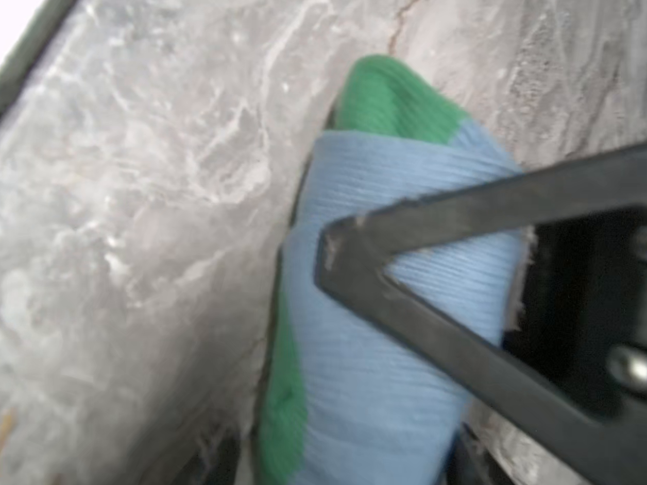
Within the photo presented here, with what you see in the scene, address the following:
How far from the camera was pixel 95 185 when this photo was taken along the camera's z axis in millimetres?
79

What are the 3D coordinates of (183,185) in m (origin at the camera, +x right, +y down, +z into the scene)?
(-0.035, -0.013, 0.089)

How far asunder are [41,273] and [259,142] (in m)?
0.06

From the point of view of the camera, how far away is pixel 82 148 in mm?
78

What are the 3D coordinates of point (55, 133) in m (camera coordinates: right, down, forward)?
(-0.056, -0.021, 0.075)

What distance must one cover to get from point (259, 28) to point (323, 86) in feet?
0.07

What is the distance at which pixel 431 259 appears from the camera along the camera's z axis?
3.09 inches

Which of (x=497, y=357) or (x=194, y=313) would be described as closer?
(x=497, y=357)

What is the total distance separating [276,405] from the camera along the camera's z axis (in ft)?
0.29

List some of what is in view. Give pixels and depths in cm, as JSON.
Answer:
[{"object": "light blue sock", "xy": [376, 415], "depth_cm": 7.8}]

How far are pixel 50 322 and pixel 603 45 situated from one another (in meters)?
0.30

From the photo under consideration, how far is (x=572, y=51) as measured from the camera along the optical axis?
19.0 cm

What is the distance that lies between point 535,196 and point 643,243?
0.066 ft

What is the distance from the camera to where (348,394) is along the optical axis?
0.08 meters

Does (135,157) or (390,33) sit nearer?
(135,157)

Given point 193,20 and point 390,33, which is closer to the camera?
point 193,20

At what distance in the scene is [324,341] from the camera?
0.275 ft

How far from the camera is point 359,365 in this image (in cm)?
8.0
